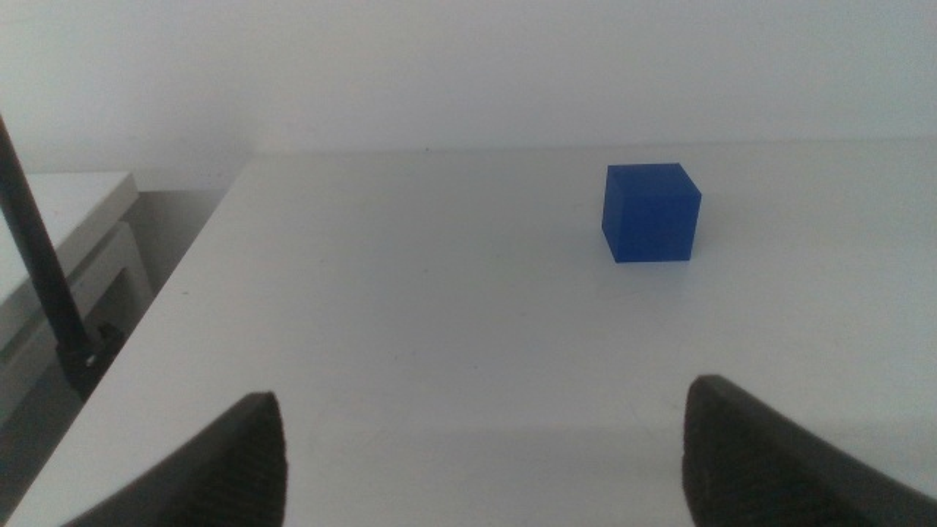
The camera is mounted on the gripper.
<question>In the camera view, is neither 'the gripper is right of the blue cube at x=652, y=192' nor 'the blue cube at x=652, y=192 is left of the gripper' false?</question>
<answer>no</answer>
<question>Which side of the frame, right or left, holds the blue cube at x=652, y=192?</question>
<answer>right</answer>
